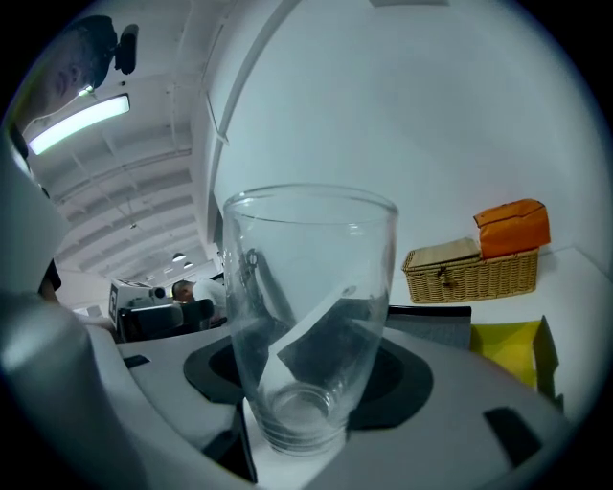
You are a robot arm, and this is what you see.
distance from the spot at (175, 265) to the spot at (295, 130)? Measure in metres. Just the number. 7.346
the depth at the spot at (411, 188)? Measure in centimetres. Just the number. 32.5
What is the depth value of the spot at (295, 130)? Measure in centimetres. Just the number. 51.2
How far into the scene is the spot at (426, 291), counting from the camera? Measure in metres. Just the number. 0.269
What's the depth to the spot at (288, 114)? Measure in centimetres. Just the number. 49.5
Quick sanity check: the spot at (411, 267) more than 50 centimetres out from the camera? no
